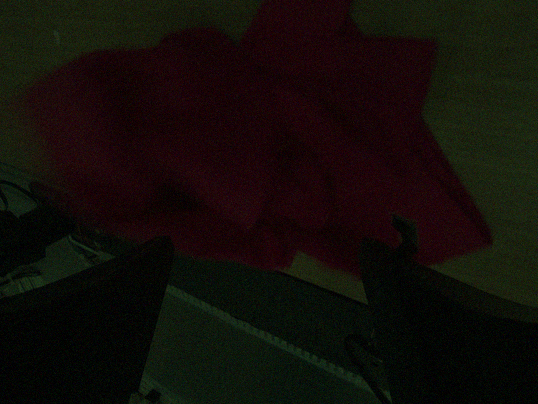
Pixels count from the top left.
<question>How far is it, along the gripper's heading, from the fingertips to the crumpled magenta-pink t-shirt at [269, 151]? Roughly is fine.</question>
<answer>11 centimetres</answer>
